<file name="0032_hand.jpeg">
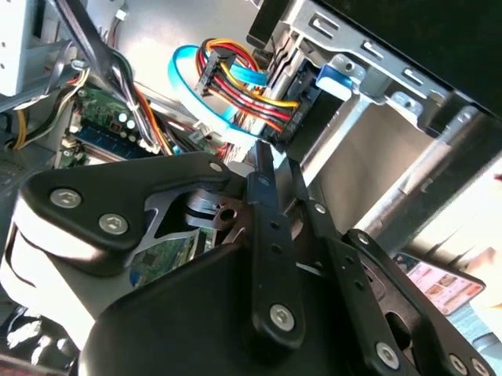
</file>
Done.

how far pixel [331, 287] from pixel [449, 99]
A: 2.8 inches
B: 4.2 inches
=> B: 4.2 inches
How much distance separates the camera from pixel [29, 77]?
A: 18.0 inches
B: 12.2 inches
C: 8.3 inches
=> C: 8.3 inches
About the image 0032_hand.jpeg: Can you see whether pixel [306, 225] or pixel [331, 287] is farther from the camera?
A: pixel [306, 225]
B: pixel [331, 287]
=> A: pixel [306, 225]
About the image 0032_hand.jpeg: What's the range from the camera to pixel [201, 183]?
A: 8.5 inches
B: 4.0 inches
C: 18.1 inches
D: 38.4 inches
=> B: 4.0 inches
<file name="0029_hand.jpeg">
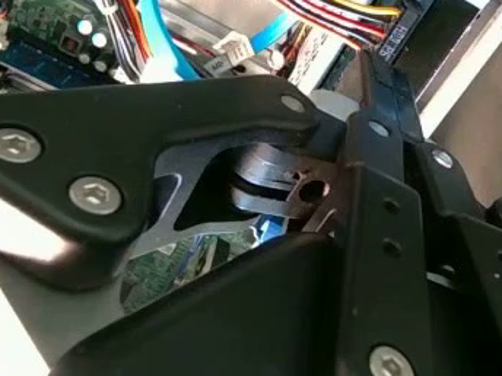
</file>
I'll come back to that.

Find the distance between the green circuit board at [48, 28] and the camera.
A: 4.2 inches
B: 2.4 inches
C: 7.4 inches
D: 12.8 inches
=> D: 12.8 inches
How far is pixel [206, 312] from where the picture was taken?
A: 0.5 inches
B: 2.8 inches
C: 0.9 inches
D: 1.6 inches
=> B: 2.8 inches
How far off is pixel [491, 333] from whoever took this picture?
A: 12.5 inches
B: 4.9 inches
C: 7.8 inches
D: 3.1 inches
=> D: 3.1 inches
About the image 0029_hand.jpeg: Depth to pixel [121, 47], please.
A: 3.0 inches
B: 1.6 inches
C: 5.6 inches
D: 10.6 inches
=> D: 10.6 inches
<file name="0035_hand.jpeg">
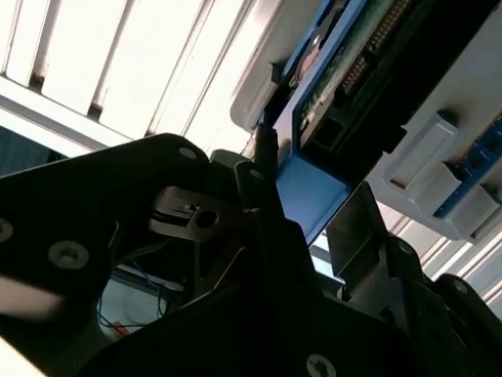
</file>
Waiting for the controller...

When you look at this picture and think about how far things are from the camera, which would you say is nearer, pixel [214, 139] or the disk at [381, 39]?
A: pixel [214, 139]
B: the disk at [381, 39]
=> B: the disk at [381, 39]
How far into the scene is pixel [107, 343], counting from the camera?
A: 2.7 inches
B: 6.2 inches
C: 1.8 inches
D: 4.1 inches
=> A: 2.7 inches
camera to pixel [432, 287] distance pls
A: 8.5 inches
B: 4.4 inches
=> B: 4.4 inches
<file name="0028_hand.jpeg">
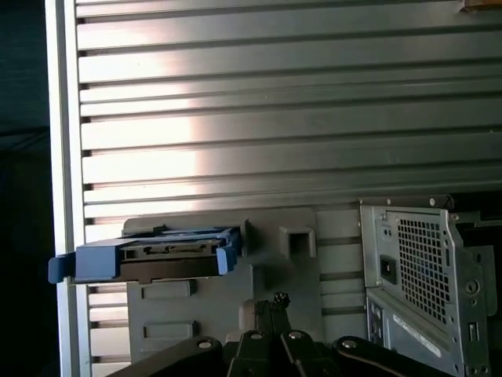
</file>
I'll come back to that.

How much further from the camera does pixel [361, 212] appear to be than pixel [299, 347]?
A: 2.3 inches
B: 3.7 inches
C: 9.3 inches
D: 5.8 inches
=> C: 9.3 inches
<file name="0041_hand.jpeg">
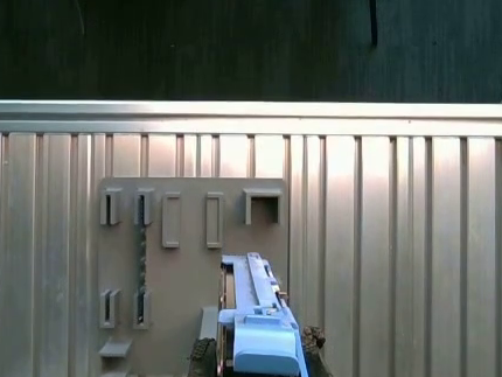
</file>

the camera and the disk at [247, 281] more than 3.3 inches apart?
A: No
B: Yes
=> B: Yes
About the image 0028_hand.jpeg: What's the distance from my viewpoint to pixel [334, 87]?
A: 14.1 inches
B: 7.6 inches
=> A: 14.1 inches
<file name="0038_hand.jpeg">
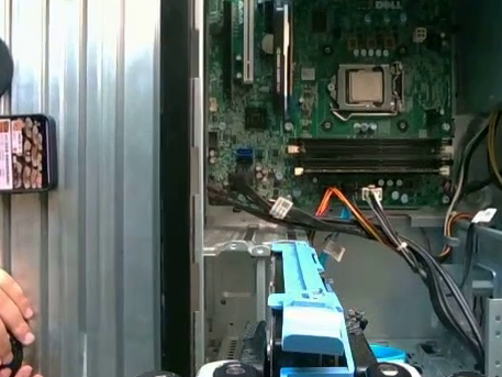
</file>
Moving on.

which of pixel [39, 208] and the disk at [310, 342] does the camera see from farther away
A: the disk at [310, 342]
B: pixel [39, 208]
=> B: pixel [39, 208]
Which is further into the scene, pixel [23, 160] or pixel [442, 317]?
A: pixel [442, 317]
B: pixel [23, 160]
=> B: pixel [23, 160]
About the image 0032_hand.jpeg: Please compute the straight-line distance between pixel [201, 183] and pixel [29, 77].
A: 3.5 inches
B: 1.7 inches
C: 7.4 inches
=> C: 7.4 inches
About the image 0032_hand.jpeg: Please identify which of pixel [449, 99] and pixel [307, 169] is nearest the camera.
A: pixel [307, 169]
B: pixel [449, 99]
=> B: pixel [449, 99]
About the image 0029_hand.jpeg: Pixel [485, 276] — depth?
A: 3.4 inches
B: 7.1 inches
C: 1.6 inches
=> A: 3.4 inches
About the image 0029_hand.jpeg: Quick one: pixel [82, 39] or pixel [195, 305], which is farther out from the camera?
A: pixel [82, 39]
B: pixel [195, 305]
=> A: pixel [82, 39]
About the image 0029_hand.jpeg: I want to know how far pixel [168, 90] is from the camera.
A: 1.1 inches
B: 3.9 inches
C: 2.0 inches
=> B: 3.9 inches
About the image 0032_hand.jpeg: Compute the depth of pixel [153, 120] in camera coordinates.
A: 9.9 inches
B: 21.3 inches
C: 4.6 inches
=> A: 9.9 inches
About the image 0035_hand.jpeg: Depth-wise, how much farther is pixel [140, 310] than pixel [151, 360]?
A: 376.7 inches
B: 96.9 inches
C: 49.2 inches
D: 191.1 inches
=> C: 49.2 inches
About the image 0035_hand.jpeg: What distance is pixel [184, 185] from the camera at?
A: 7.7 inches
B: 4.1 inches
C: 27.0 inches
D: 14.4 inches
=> B: 4.1 inches
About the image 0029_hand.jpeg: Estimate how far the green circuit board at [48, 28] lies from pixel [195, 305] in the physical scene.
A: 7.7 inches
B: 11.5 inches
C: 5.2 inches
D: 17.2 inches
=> B: 11.5 inches
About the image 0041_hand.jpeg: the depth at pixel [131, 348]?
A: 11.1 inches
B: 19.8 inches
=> B: 19.8 inches
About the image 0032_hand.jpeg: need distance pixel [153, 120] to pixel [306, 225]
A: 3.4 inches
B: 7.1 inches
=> B: 7.1 inches
